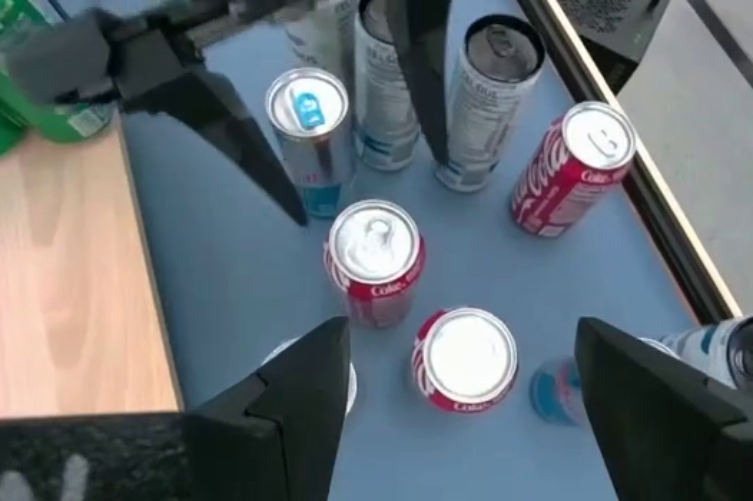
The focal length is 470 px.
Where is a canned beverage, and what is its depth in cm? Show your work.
Pixel: (464, 352)
Opposite edges: (411, 360), (517, 360)
Apparent size = 517 − 411 = 106 px
Real size ≈ 6.2 cm
Distance from the camera = focal length × real size ÷ apparent size = 470 × 6.2 ÷ 106 = 27.5 cm
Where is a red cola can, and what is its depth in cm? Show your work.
Pixel: (374, 244)
Opposite edges: (324, 245), (419, 277)
Apparent size = √((419 − 324)² + (277 − 245)²) = 100 px
Real size ≈ 6.1 cm
Distance from the camera = focal length × real size ÷ apparent size = 470 × 6.1 ÷ 100 = 28.7 cm
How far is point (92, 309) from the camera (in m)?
0.33
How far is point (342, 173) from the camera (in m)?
0.35
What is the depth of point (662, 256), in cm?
43.6
